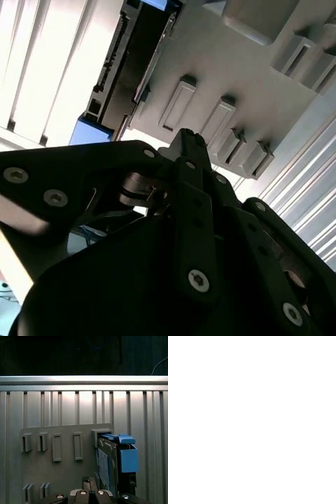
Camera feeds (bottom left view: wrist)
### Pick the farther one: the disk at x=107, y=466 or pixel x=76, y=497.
the disk at x=107, y=466

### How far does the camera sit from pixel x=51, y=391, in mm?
316 mm

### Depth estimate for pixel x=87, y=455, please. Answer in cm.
30.6 cm

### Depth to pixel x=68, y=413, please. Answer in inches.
12.4 in

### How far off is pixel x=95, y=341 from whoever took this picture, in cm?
115.2 cm

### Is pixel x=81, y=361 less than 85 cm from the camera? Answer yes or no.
no

